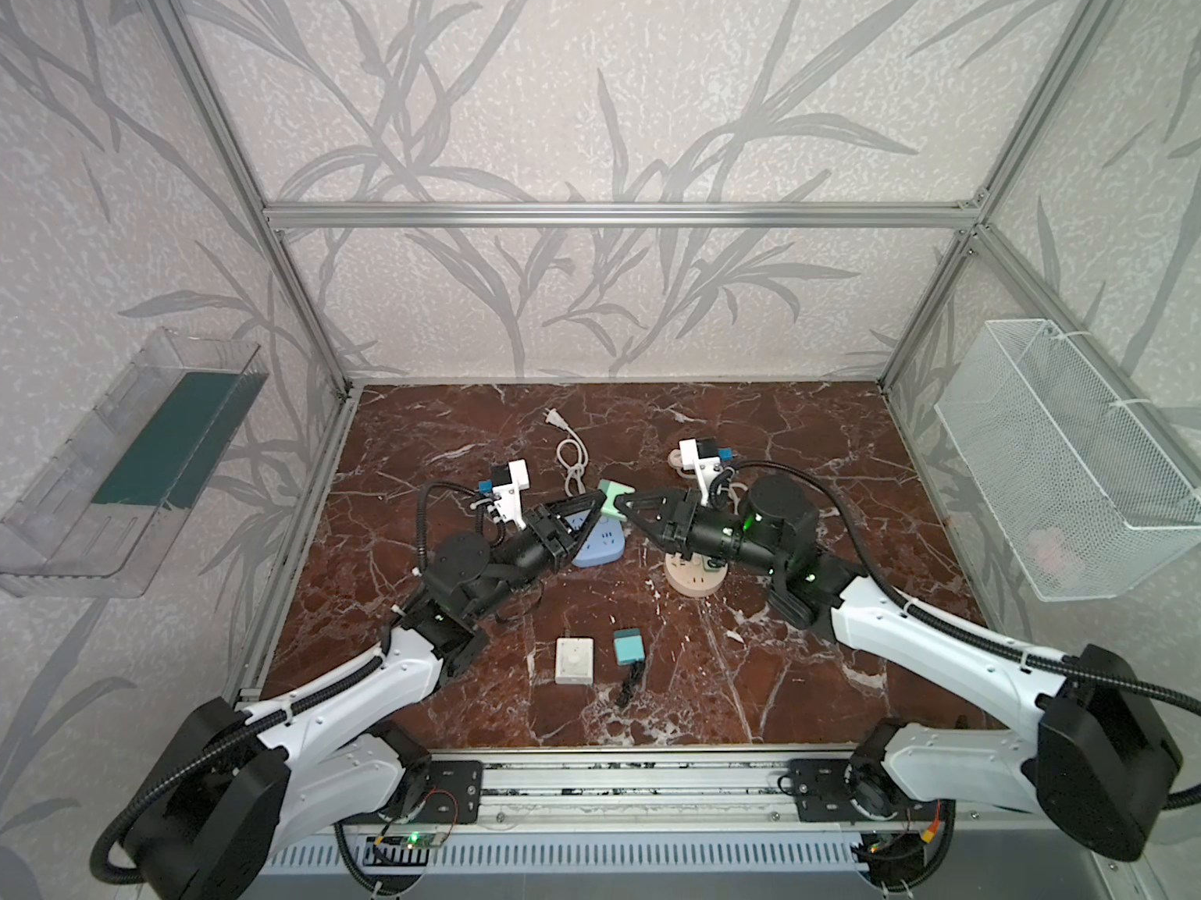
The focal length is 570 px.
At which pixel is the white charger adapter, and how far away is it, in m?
(574, 659), 0.840 m
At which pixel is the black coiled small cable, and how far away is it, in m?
(637, 668), 0.842 m
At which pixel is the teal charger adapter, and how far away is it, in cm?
(629, 643), 86.6 cm
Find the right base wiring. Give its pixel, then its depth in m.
(903, 860), 0.719 m
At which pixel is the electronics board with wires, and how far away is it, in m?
(433, 819), 0.728 m
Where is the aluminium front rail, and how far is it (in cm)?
(525, 790), 76.6 cm
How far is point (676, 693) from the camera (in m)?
0.84
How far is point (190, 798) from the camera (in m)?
0.44
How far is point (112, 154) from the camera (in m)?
0.69
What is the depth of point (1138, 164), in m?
0.72
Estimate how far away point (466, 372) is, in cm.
127.6
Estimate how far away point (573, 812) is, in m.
0.74
